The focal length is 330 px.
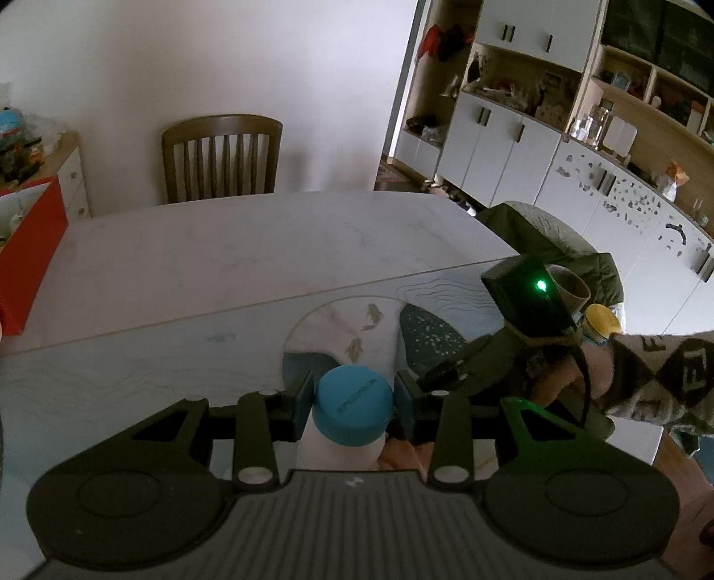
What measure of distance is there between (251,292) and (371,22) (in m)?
1.20

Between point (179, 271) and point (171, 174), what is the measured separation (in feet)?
2.55

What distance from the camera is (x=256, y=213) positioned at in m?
0.56

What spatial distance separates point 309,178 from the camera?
4.467ft

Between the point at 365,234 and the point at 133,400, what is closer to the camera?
the point at 133,400

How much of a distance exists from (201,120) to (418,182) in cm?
225.2

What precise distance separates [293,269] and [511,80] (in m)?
2.53

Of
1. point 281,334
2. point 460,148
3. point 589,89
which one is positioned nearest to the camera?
point 281,334

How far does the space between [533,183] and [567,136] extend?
423 mm

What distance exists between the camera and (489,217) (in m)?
0.87

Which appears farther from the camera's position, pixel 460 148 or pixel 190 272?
pixel 460 148

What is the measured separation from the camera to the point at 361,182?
1.51 meters

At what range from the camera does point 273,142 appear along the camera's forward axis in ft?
3.61

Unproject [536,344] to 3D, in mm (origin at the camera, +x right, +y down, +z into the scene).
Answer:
(118, 30, 194)

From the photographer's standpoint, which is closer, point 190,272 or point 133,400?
point 133,400

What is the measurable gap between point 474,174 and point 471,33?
1247 millimetres

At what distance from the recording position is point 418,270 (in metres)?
0.53

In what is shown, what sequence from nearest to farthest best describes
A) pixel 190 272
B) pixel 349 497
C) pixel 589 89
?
pixel 349 497 → pixel 190 272 → pixel 589 89

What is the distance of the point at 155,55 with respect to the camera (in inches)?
27.89

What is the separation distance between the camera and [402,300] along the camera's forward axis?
460mm

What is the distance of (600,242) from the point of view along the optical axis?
1597mm

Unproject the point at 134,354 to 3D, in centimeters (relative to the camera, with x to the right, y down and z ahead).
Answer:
(-23.8, 6.1, 30.2)

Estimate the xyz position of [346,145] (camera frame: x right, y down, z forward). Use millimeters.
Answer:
(-34, -653, 1333)
